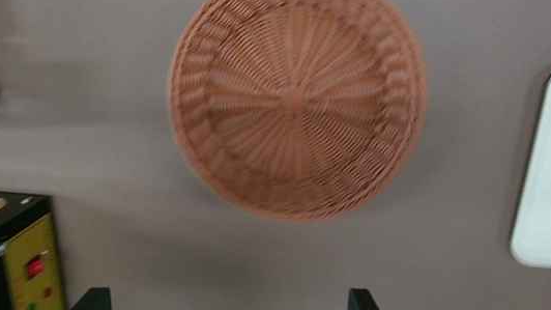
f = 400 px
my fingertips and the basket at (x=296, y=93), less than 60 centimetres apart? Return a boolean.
true
